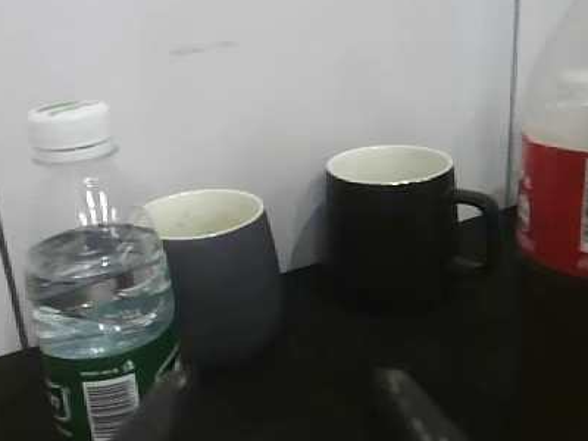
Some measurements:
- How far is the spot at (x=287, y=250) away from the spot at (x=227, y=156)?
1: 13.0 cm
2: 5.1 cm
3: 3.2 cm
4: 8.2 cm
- 4
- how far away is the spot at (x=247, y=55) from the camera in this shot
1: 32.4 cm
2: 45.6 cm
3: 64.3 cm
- 2
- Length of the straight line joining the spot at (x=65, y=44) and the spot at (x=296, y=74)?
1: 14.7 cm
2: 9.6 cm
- 1
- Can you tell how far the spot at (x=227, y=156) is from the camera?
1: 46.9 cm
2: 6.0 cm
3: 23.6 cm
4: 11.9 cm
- 1
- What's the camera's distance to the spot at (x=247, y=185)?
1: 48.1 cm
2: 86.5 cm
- 1
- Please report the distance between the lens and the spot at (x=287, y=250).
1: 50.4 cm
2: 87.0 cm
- 1
